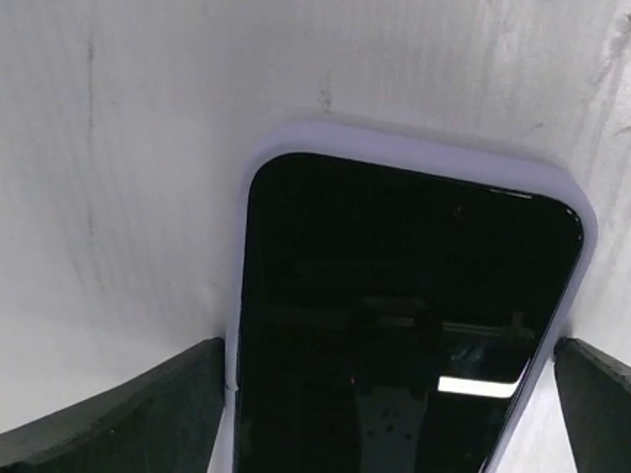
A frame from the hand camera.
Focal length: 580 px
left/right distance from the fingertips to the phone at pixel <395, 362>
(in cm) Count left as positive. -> -0.1
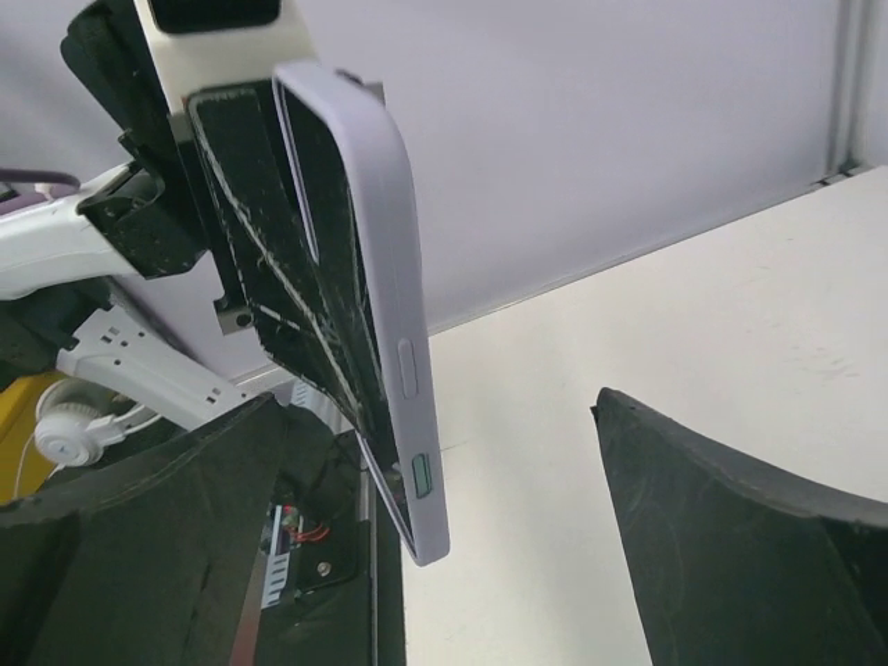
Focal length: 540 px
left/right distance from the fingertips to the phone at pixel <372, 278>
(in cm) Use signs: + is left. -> +1.3
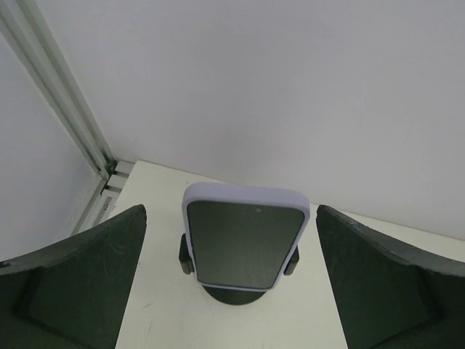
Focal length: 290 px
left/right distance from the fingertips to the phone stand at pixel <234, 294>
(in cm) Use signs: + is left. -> -0.2
